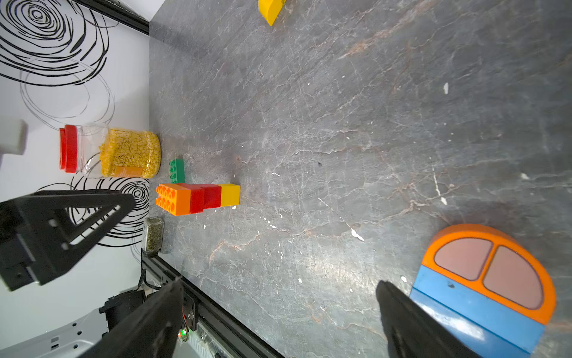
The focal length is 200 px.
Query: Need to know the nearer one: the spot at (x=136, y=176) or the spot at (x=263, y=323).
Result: The spot at (x=263, y=323).
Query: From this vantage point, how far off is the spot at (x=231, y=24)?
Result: 36.7 cm.
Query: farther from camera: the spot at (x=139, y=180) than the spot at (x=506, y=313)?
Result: Yes.
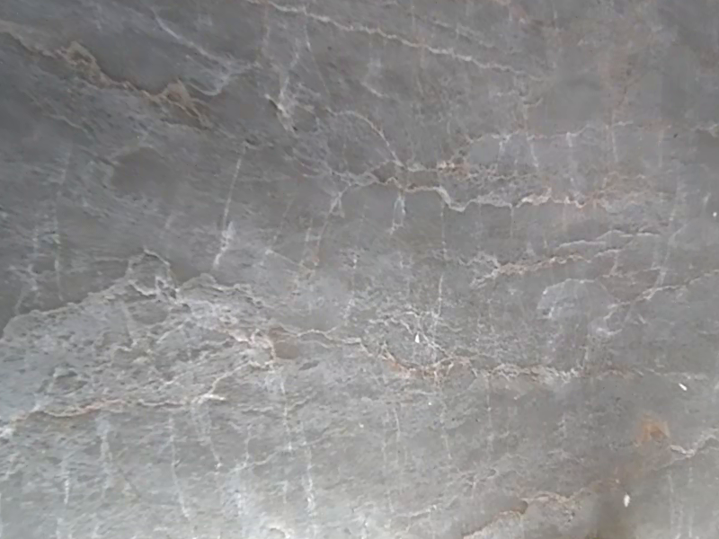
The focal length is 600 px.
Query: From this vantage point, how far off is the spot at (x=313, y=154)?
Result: 17.9 cm.
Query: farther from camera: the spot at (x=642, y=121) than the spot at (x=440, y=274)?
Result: Yes.
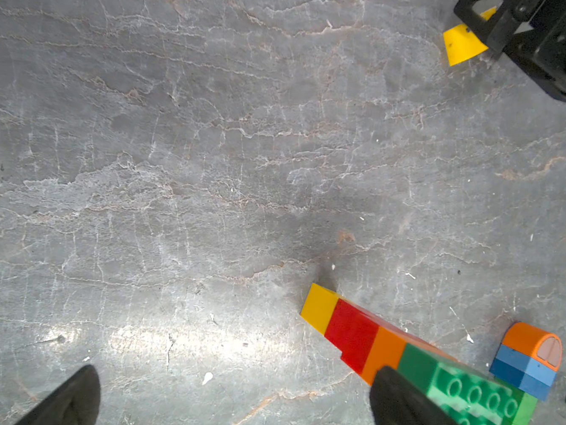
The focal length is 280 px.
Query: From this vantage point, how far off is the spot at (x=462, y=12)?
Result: 30.0 cm.
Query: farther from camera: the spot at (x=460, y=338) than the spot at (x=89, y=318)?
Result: Yes.
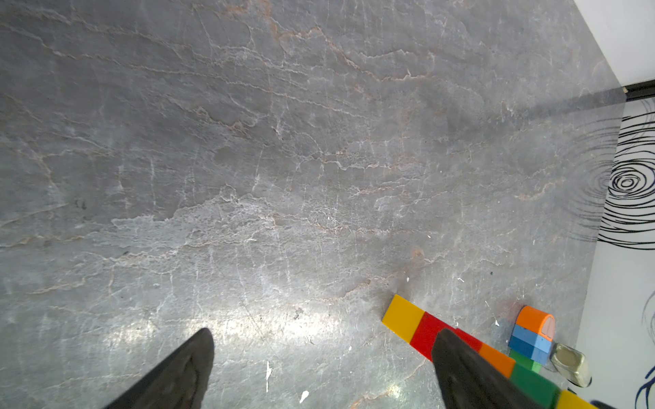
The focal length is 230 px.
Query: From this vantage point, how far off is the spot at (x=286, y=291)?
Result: 18.8 cm.
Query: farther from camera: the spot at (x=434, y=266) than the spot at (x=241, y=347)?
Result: Yes.
